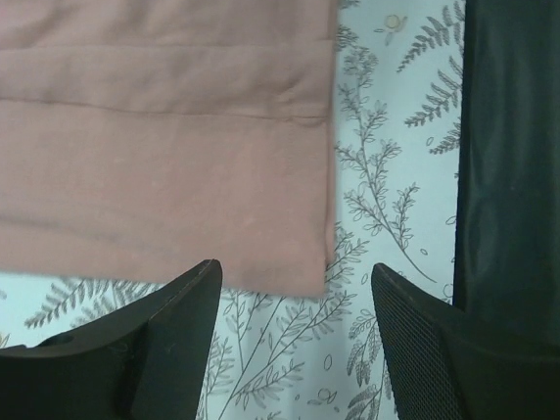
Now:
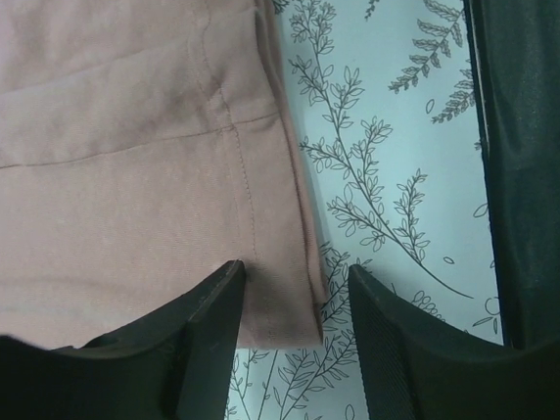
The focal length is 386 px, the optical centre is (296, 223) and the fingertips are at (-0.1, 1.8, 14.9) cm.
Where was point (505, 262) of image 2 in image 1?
[461, 261]
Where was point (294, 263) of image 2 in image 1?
[315, 228]
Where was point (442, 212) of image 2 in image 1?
[425, 216]
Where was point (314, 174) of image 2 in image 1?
[339, 170]
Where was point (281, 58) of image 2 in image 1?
[334, 81]
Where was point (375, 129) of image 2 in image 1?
[389, 148]
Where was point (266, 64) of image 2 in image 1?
[330, 81]
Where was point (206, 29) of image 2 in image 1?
[294, 44]
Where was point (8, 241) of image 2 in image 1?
[59, 165]
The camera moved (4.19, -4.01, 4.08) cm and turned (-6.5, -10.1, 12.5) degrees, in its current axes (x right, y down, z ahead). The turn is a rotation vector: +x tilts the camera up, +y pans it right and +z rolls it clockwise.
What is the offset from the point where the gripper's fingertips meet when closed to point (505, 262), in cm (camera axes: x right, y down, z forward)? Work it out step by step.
In image 1: (461, 261)
Lens distortion: small
With the camera's turn undone = (461, 261) rotated by (6.5, 10.1, -12.5) degrees = (549, 171)
Shift in y = 171 - 262 = -91 px
Pixels from centre = 171 - 223 = -52 px
Depth = (focal length * move down - pixels from centre * move ahead) / shift = (386 * (-4.01) - (-52) * 4.08) / (-91) = (-1547.86 - (-212.16)) / (-91) = -1335.7 / (-91) = 14.7 cm
Right of the camera = (x - centre x) * depth / focal length = (505 - 296) * 14.7 / 386 = 8.0 cm
Down from the camera = (y - centre y) * depth / focal length = (262 - 223) * 14.7 / 386 = 1.5 cm
From the fingertips = (right, down, depth) - fingertips = (8.0, 1.5, 14.7) - (-0.1, 1.8, 14.9) = (8.1, -0.3, -0.2) cm
Would the fingertips close on that exact spot? no
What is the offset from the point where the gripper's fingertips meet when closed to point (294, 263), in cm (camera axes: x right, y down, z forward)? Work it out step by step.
In image 1: (315, 228)
Lens distortion: small
With the camera's turn undone = (315, 228) rotated by (6.5, 10.1, -12.5) degrees = (380, 172)
Shift in y = 172 - 263 = -91 px
Pixels from centre = 172 - 223 = -51 px
Depth = (focal length * move down - pixels from centre * move ahead) / shift = (386 * (-4.01) - (-51) * 4.08) / (-91) = (-1547.86 - (-208.08)) / (-91) = -1339.78 / (-91) = 14.7 cm
Right of the camera = (x - centre x) * depth / focal length = (294 - 296) * 14.7 / 386 = -0.1 cm
Down from the camera = (y - centre y) * depth / focal length = (263 - 223) * 14.7 / 386 = 1.5 cm
From the fingertips = (right, down, depth) - fingertips = (-0.1, 1.5, 14.7) - (-0.1, 1.8, 14.9) = (0.0, -0.3, -0.2) cm
Would the fingertips close on that exact spot? yes
